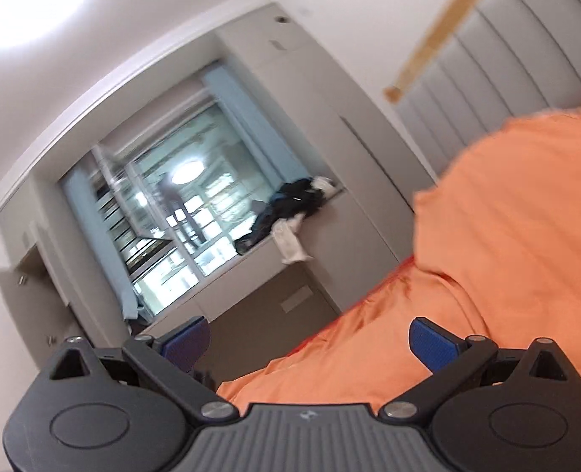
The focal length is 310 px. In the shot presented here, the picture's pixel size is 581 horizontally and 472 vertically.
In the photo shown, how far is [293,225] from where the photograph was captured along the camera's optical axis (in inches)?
70.98

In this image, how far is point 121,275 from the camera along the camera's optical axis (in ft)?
7.064

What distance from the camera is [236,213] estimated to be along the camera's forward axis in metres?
2.886

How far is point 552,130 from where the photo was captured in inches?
15.40

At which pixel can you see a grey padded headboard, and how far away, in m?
(517,48), 0.640 m

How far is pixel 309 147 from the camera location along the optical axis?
1.987 m

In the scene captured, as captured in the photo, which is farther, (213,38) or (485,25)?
(213,38)

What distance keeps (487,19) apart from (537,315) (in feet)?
3.125

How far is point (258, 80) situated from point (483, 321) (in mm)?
2101

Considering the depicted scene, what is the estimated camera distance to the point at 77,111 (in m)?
1.830

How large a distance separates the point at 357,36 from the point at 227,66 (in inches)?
49.70

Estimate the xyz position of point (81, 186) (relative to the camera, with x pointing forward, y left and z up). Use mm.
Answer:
(2251, 1824, 435)

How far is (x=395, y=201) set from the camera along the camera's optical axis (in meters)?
1.909

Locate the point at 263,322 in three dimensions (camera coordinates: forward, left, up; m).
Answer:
(2.337, 0.214, -0.659)

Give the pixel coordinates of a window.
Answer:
(171, 213)

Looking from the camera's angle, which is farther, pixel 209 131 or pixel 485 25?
pixel 209 131

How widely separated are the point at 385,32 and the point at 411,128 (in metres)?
0.589

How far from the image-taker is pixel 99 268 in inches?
86.02

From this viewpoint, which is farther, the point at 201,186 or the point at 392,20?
the point at 201,186

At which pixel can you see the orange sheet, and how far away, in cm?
(537, 225), 34.2 cm
